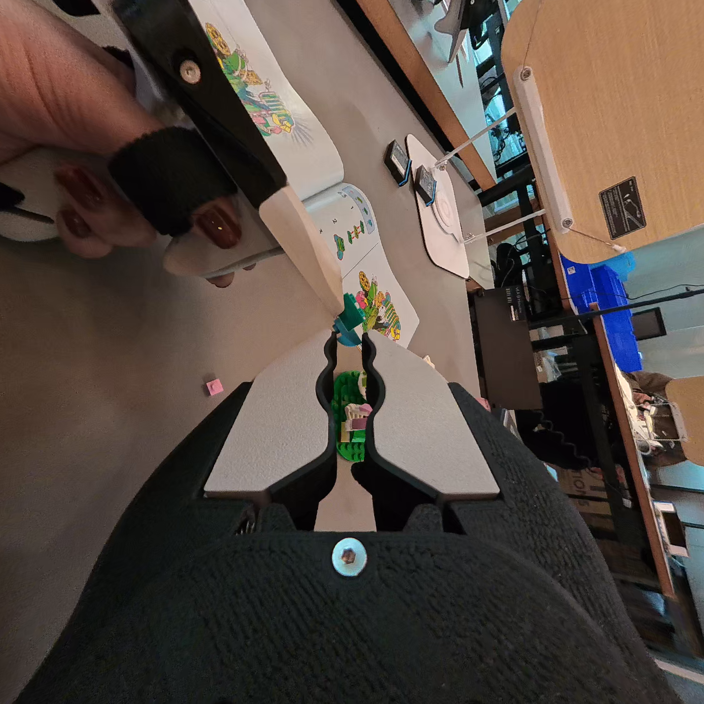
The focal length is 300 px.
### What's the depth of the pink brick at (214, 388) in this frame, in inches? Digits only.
7.0

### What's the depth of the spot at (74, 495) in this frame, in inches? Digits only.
5.1

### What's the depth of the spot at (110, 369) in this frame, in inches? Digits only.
5.8

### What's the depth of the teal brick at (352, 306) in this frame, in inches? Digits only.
5.5

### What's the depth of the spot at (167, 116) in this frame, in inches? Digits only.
4.0

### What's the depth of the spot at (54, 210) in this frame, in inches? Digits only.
4.6

